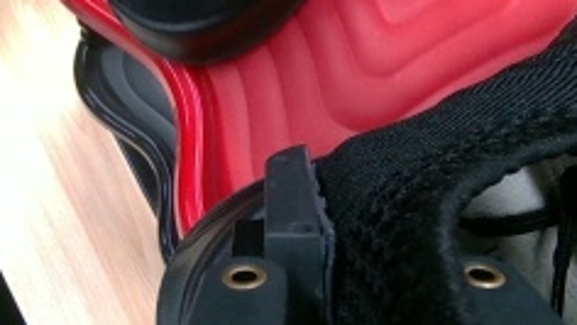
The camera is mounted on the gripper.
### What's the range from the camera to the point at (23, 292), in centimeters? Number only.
50.3

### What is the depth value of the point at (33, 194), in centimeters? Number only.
52.0

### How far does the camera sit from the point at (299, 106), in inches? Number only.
10.1

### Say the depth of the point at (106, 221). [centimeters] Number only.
53.4

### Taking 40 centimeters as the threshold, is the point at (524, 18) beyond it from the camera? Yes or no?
no

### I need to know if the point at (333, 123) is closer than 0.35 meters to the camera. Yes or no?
yes

